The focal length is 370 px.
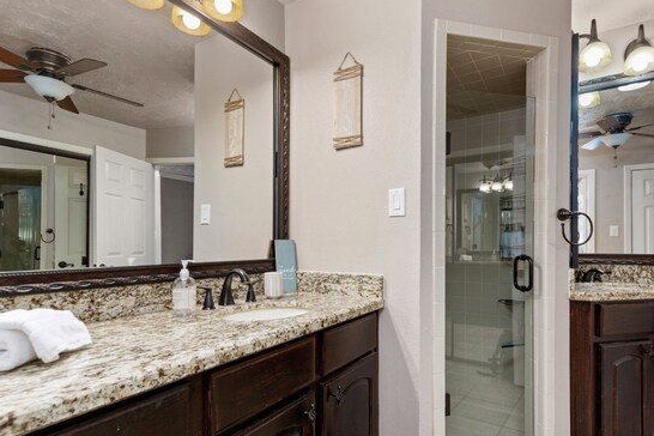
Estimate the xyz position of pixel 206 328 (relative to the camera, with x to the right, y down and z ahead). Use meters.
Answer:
(-0.35, 0.33, 1.10)

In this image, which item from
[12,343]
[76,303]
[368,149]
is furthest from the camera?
[368,149]

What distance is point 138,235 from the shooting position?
1.39 metres

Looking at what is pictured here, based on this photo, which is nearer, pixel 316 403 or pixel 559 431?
pixel 316 403

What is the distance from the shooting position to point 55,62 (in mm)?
1210

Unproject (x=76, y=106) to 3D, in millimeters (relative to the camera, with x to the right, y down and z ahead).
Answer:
(-798, -355, 1249)

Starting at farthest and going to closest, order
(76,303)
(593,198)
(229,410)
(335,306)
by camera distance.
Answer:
(593,198) > (335,306) > (76,303) > (229,410)

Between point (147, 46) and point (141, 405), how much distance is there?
1.32 m

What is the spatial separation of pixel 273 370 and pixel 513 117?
5.51 feet

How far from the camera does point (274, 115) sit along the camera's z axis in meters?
1.98

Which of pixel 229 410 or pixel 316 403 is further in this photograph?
pixel 316 403

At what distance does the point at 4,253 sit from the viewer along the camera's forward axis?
105 cm

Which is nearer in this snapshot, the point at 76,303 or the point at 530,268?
the point at 76,303

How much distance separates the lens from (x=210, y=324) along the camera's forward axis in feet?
3.85

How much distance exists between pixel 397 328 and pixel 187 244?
961mm

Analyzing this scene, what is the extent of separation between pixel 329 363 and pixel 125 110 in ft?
3.77

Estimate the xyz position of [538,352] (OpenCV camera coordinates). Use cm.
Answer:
(103, 65, 173)

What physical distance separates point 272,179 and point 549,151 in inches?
53.5

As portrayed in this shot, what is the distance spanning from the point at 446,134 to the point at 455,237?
0.50m

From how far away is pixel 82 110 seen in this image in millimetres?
1263

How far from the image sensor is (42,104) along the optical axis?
117cm

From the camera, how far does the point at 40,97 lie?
3.81 feet

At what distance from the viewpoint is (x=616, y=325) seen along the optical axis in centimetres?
174
